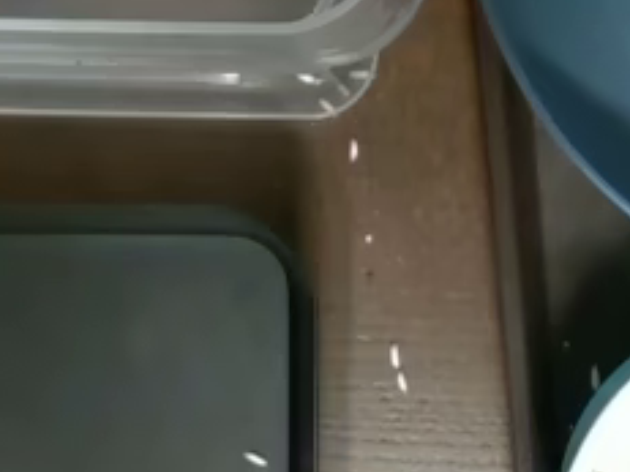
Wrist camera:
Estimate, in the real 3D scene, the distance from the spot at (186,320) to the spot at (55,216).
4.5 cm

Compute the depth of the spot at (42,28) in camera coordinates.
25.0 cm

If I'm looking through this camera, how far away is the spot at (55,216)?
25.1 cm

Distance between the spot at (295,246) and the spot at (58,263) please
6.5 cm

